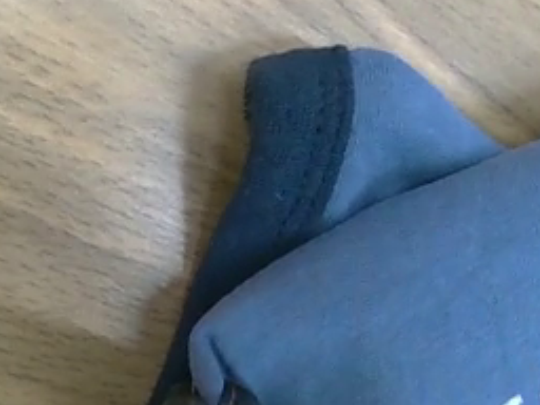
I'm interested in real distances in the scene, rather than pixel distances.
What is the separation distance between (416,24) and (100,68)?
59 mm

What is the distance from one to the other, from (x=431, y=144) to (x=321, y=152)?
2.4cm

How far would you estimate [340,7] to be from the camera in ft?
0.498

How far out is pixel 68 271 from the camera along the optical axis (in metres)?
0.140

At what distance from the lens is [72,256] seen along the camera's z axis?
0.140 meters

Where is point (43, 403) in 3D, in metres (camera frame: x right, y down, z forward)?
(-0.040, 0.035, 0.140)

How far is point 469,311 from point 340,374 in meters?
0.026

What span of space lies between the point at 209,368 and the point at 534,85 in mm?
88

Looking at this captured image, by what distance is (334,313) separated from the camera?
132 mm

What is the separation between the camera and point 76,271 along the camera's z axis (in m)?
0.140

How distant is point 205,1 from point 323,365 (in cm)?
6.4

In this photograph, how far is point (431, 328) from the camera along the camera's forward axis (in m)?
0.137

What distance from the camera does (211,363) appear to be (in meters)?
0.128

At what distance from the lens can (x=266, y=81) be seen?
0.469 feet

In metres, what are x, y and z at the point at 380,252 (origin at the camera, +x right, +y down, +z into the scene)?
(0.018, 0.009, 0.139)

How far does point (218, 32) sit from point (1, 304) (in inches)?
2.31

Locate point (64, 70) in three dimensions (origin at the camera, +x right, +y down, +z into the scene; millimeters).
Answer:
(-33, -21, 136)

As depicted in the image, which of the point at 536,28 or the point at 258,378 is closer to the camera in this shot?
the point at 258,378

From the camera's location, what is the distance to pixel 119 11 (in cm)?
13.8

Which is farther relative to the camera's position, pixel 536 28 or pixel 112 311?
pixel 536 28

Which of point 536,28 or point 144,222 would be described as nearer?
point 144,222
